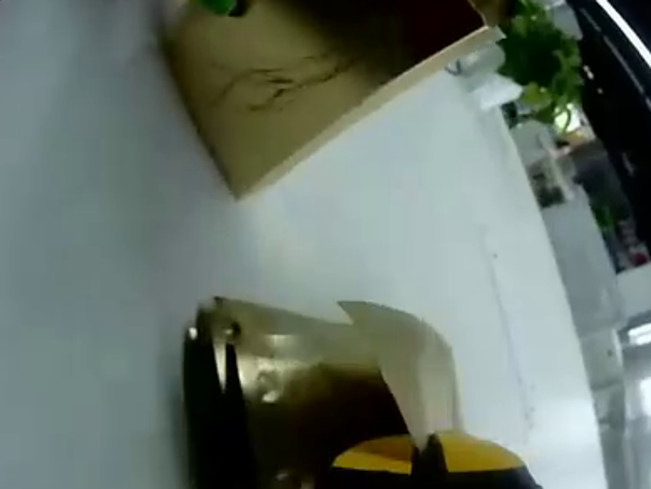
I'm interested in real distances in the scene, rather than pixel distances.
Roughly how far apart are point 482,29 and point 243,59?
0.112 meters

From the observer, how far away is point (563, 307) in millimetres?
769

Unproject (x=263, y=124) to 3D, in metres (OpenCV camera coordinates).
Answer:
(-0.033, -0.058, 0.167)

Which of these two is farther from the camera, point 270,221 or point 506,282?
point 506,282

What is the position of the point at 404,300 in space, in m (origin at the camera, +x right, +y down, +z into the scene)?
(0.062, 0.045, 0.276)

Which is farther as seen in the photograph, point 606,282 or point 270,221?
point 606,282

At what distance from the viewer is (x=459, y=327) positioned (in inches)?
12.68

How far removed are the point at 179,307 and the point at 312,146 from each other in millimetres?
96

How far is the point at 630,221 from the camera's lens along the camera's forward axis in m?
4.025

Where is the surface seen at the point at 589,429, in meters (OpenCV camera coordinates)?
(0.659, 0.487, 0.637)

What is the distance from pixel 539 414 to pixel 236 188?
0.492 metres

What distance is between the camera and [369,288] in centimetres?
25.0

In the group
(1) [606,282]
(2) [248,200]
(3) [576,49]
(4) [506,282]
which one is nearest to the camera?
(2) [248,200]

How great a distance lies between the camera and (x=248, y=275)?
0.610ft

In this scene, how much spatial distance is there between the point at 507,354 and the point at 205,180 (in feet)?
1.292

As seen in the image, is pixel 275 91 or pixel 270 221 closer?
pixel 275 91

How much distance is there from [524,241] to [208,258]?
2.214ft

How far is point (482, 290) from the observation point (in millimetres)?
398

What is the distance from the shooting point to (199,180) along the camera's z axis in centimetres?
18.5

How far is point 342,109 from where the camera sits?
0.468 feet

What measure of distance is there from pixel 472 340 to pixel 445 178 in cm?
22.0

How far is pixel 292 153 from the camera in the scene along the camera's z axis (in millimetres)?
166

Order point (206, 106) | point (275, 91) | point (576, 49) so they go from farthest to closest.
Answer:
1. point (576, 49)
2. point (206, 106)
3. point (275, 91)
